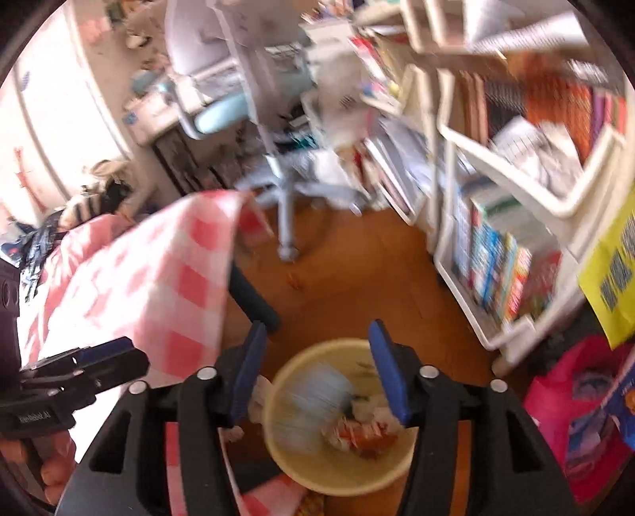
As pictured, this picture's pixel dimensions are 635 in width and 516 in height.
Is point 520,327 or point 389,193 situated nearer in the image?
point 520,327

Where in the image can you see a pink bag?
(576, 417)

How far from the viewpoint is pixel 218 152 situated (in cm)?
137.2

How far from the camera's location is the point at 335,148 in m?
0.763

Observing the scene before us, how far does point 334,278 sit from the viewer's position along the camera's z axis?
27.74 inches

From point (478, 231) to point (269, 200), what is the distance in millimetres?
715

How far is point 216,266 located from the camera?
0.334 m

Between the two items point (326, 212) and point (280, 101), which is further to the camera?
point (326, 212)

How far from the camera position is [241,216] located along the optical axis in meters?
0.442

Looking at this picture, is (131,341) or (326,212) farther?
(326,212)

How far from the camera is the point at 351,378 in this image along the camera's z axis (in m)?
0.380

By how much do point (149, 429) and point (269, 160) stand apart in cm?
90.2

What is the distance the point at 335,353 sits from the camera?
322mm

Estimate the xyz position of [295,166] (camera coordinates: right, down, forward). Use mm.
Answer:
(-81, -375, 856)

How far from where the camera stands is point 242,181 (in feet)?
3.308

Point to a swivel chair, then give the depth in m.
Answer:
(286, 187), 0.835 m

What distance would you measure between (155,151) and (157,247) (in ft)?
3.700

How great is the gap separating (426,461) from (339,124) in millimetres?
834

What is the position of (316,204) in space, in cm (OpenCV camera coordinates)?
(-0.6, -24.8, 95.9)
